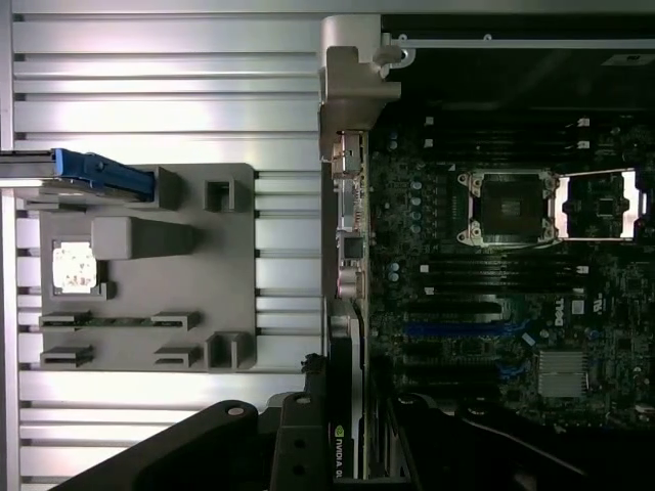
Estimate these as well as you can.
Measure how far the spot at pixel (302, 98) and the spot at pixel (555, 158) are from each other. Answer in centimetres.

They're about 25.2 cm apart.

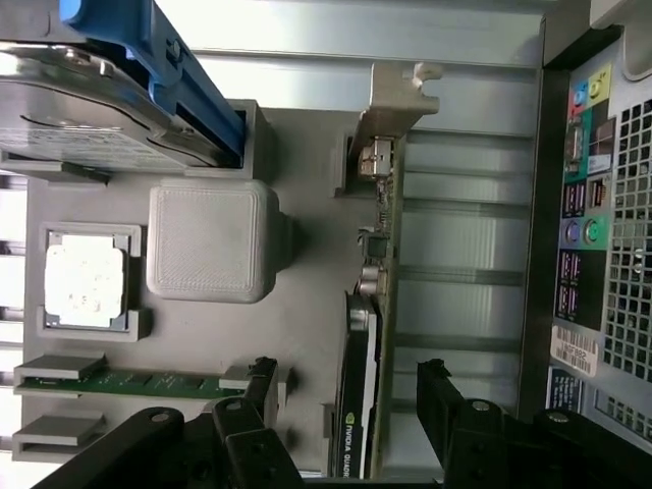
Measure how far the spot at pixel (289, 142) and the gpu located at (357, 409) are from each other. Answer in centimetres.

They're about 14.8 cm apart.

